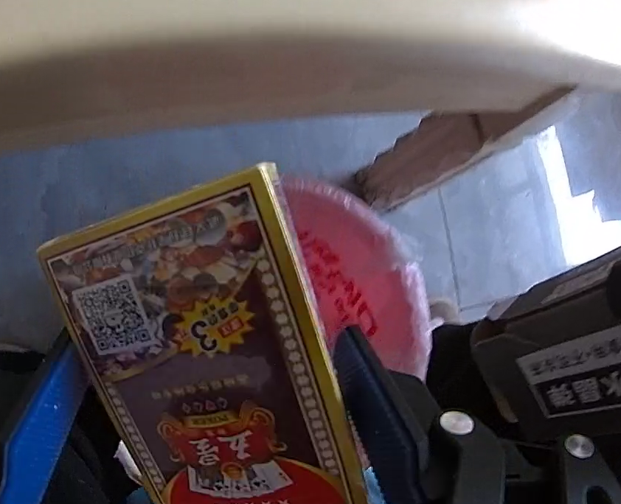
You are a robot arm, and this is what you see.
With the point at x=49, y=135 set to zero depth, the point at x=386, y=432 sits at -0.086 meters.
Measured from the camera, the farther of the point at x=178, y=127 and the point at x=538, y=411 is the point at x=178, y=127.
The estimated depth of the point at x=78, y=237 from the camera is 0.090 meters.
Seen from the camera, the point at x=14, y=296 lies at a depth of 0.495 meters.
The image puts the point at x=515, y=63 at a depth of 0.206 meters.
